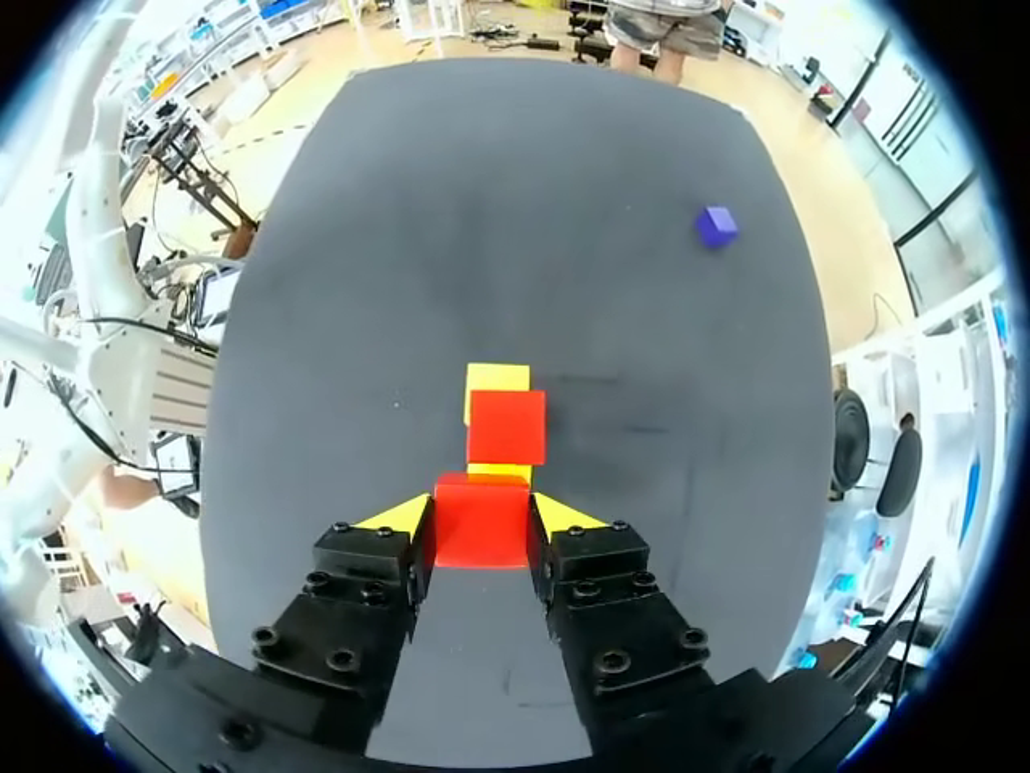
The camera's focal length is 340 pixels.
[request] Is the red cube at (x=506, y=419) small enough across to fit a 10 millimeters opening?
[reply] no
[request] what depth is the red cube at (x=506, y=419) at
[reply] roughly 135 millimeters
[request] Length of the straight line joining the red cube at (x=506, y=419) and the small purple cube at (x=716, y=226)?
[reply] roughly 283 millimeters
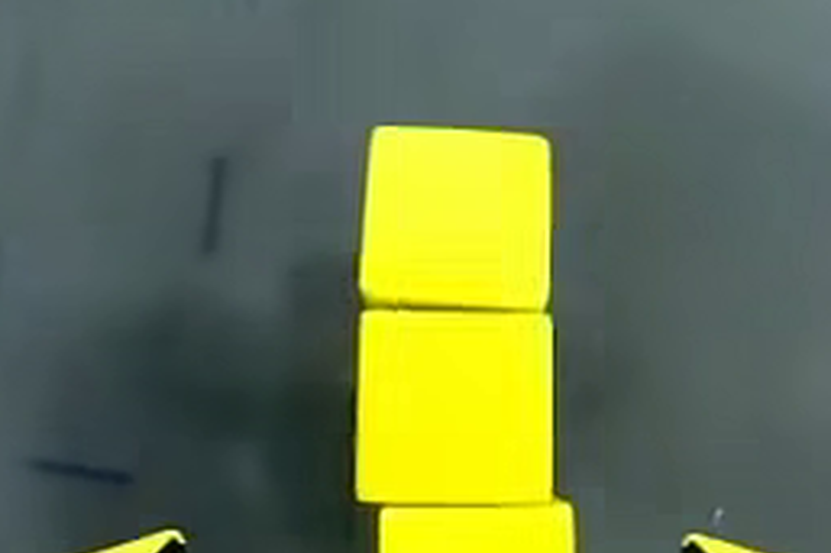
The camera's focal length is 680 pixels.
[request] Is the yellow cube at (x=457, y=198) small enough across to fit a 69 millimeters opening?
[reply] yes
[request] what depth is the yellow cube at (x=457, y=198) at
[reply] roughly 113 millimeters
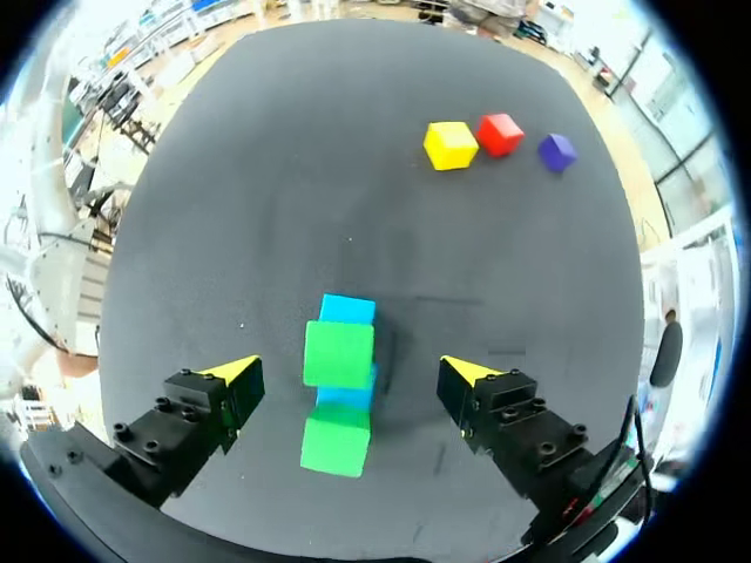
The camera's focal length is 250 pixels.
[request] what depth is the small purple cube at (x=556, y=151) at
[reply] roughly 168 millimeters
